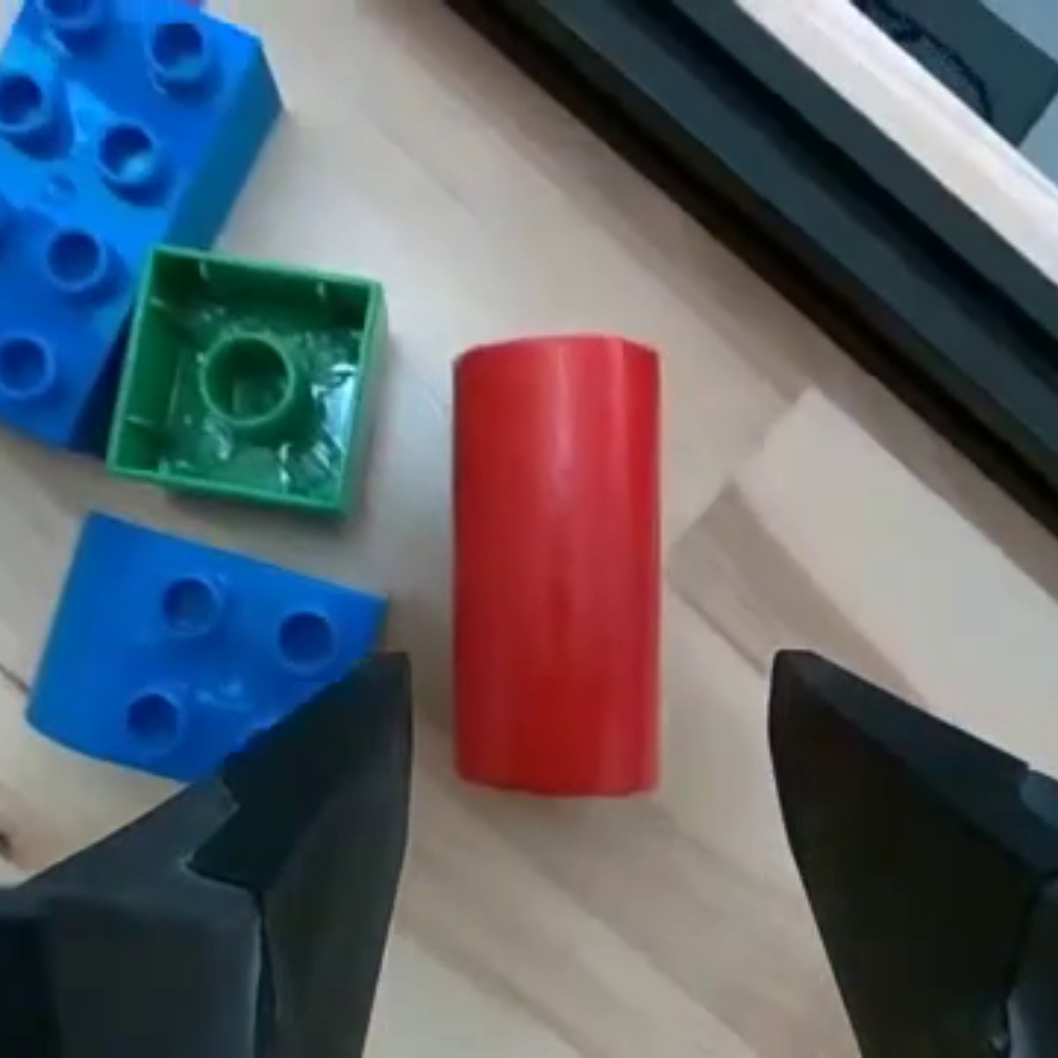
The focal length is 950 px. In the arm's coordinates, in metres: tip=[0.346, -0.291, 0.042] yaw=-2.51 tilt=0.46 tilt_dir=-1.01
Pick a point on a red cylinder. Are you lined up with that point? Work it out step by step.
Red cylinder: at (556, 559)
Where the gripper would land: (574, 687)
Gap right in the picture ≈ -0.003 m
Gap up in the picture ≈ 0.017 m
Picture right, in the arm's axes = (cos(yaw), sin(yaw)) = (cos(-2.51), sin(-2.51)) = (-0.807, -0.590)
Picture up, in the arm's axes = (-sin(yaw), cos(yaw)) = (0.590, -0.807)
Move = gap right * picture right + gap up * picture up = -0.003 * (-0.807, -0.590) + 0.017 * (0.590, -0.807) = (0.012, -0.012) m
New position = tip + move = (0.346, -0.291) + (0.012, -0.012) = (0.358, -0.303) m
Length of the move = sqrt(0.012^2 + (-0.012)^2) = 0.017 m
Lined up (within 0.02 m)? 0.017 < 0.02, so yes
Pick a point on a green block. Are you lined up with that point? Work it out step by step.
Green block: at (242, 377)
Where the gripper would land: (574, 687)
Gap right in the picture ≈ -0.045 m
Gap up in the picture ≈ 0.042 m
Picture right, in the arm's axes = (cos(yaw), sin(yaw)) = (cos(-2.51), sin(-2.51)) = (-0.807, -0.590)
Picture up, in the arm's axes = (-sin(yaw), cos(yaw)) = (0.590, -0.807)
Move = gap right * picture right + gap up * picture up = -0.045 * (-0.807, -0.590) + 0.042 * (0.590, -0.807) = (0.061, -0.007) m
New position = tip + move = (0.346, -0.291) + (0.061, -0.007) = (0.407, -0.298) m
Length of the move = sqrt(0.061^2 + (-0.007)^2) = 0.061 m
Lined up (within 0.02 m)? 0.061 >= 0.02, so no
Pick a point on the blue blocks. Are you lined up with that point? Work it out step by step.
Blue blocks: at (66, 183)
Where the gripper would land: (574, 687)
Gap right in the picture ≈ -0.070 m
Gap up in the picture ≈ 0.067 m
Picture right, in the arm's axes = (cos(yaw), sin(yaw)) = (cos(-2.51), sin(-2.51)) = (-0.807, -0.590)
Picture up, in the arm's axes = (-sin(yaw), cos(yaw)) = (0.590, -0.807)
Move = gap right * picture right + gap up * picture up = -0.070 * (-0.807, -0.590) + 0.067 * (0.590, -0.807) = (0.096, -0.013) m
New position = tip + move = (0.346, -0.291) + (0.096, -0.013) = (0.442, -0.304) m
Length of the move = sqrt(0.096^2 + (-0.013)^2) = 0.097 m
Lined up (within 0.02 m)? 0.097 >= 0.02, so no
